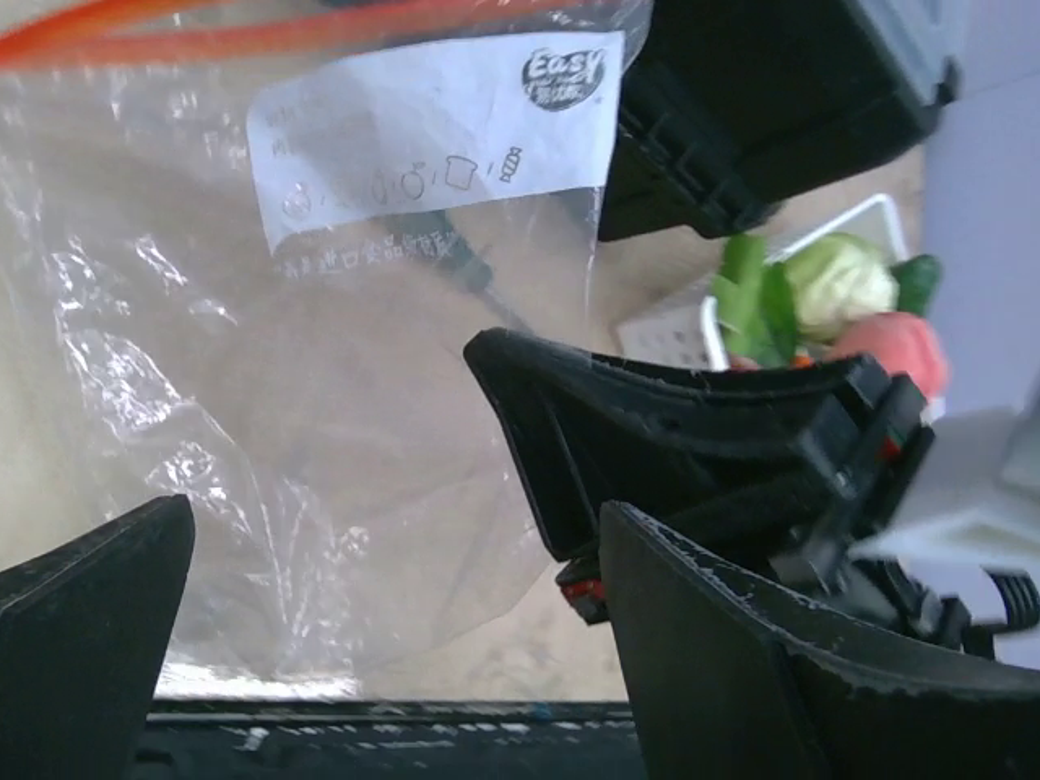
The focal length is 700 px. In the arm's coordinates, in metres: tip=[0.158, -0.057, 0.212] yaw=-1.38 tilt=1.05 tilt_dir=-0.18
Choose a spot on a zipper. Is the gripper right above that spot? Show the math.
Zipper: at (62, 39)
Going straight down, the gripper lands at: (166, 485)
Gap right in the image ≈ -0.057 m
Gap up in the image ≈ 0.184 m
Image right, in the arm's axes = (cos(yaw), sin(yaw)) = (cos(-1.38), sin(-1.38)) = (0.190, -0.982)
Image up, in the arm's axes = (-sin(yaw), cos(yaw)) = (0.982, 0.190)
Move = gap right * image right + gap up * image up = -0.057 * (0.190, -0.982) + 0.184 * (0.982, 0.190) = (0.170, 0.091) m
New position = tip + move = (0.158, -0.057) + (0.170, 0.091) = (0.328, 0.034) m
Distance to move = sqrt(0.170^2 + 0.091^2) = 0.193 m
Lined up (within 0.02 m)? 0.193 >= 0.02, so no
